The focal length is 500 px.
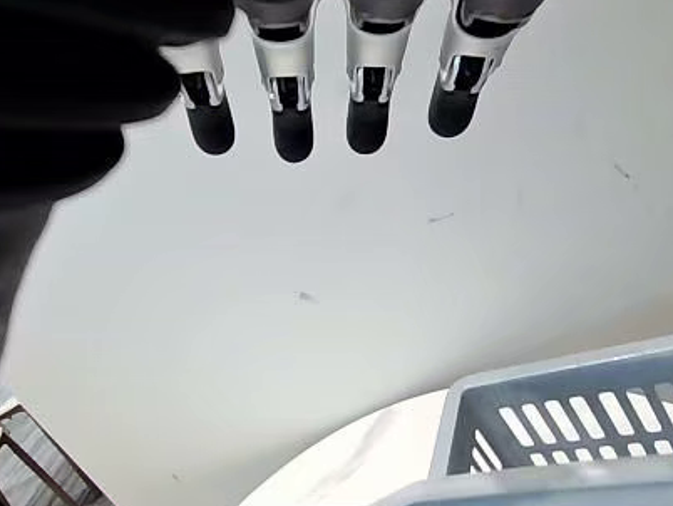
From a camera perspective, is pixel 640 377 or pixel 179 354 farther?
pixel 179 354

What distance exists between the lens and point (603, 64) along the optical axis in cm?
45.8

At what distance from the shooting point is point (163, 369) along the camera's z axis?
0.684 m

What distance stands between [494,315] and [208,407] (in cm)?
40.2

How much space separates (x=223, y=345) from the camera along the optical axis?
0.651 m

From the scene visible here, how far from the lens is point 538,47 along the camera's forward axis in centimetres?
45.5

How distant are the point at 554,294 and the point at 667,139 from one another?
0.179m

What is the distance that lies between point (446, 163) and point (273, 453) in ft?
1.574

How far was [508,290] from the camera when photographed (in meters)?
0.568

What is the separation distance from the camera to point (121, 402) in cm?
72.1

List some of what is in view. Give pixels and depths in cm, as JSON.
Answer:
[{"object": "pale wall", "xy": [626, 129], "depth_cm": 48.1}]

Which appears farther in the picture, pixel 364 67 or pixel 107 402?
pixel 107 402

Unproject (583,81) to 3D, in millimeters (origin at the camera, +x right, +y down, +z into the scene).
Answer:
(217, -153, 465)

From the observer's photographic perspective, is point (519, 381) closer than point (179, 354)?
Yes

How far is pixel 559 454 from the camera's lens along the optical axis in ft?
1.246

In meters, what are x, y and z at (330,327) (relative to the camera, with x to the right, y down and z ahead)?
(-0.008, 0.089, 0.618)

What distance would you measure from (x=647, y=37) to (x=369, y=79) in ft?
1.304

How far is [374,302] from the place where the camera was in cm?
59.4
